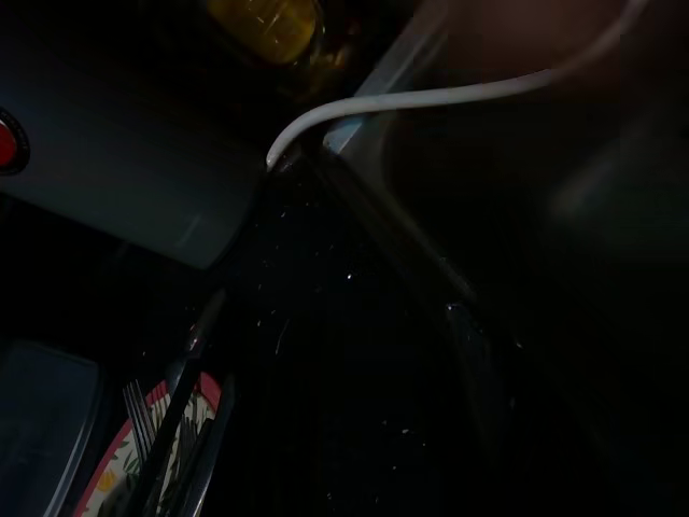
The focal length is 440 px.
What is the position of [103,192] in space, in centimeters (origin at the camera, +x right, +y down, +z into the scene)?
(-16.1, -4.2, 28.4)

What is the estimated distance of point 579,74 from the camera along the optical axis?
0.316 m

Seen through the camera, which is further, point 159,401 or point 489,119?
point 489,119

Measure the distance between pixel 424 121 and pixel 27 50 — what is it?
246 mm

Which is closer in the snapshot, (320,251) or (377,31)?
(320,251)

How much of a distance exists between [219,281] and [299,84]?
0.170 metres

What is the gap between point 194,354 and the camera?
223 mm

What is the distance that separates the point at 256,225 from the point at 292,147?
67 millimetres

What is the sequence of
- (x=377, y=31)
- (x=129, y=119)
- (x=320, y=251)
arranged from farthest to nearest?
(x=377, y=31), (x=129, y=119), (x=320, y=251)

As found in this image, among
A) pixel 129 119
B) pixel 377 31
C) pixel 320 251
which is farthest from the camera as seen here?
pixel 377 31

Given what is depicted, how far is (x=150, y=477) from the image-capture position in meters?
0.150

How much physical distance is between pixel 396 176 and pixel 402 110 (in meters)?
0.050

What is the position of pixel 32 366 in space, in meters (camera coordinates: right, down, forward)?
(-0.285, 0.099, 0.388)

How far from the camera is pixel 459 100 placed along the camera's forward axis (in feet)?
0.962

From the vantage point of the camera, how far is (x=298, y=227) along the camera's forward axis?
0.877ft

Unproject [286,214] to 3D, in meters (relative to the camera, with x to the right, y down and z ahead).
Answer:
(-0.042, -0.027, 0.288)

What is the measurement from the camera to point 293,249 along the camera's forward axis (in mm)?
260

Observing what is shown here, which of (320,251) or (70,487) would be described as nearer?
(320,251)

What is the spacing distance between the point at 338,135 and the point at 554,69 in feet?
0.516

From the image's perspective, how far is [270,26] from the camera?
0.332 meters

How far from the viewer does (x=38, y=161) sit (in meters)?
0.260

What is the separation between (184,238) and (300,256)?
0.384 ft

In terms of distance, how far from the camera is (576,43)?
319 millimetres
